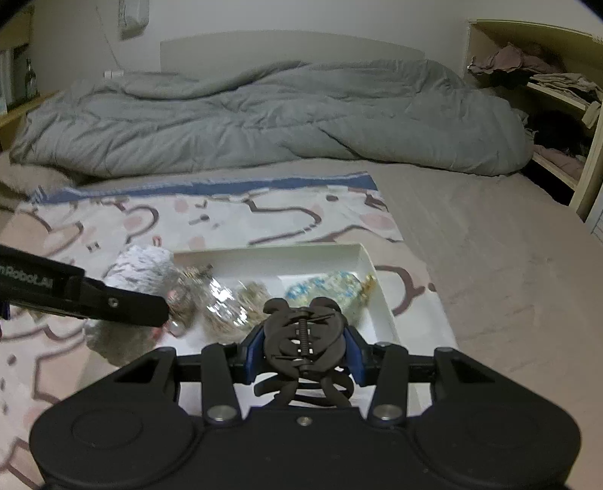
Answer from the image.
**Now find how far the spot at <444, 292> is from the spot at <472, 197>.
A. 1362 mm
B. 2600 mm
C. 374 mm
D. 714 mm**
C

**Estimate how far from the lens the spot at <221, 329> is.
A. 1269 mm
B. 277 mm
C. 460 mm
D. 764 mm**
B

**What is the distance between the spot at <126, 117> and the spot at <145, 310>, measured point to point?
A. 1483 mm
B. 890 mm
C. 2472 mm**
B

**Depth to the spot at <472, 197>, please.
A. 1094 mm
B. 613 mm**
B

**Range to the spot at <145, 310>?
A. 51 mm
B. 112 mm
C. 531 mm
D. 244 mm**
B

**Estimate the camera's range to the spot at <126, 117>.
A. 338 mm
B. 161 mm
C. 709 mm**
C

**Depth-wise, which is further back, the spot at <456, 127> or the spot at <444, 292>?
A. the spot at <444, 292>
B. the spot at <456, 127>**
B

